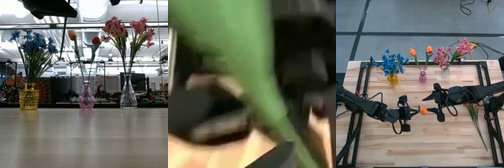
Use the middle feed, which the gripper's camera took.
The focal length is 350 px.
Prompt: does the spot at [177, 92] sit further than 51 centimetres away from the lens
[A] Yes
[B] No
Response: [B] No

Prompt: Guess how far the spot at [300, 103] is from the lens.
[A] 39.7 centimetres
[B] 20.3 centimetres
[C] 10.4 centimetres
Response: [B] 20.3 centimetres

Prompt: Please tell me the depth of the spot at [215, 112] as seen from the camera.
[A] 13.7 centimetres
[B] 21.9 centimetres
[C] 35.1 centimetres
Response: [B] 21.9 centimetres

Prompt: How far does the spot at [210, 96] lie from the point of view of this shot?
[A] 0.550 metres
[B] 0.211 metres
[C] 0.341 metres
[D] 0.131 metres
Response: [B] 0.211 metres

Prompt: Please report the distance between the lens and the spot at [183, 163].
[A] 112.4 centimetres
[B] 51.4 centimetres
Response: [B] 51.4 centimetres

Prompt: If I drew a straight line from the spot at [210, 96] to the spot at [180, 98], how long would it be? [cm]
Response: 1.9 centimetres.

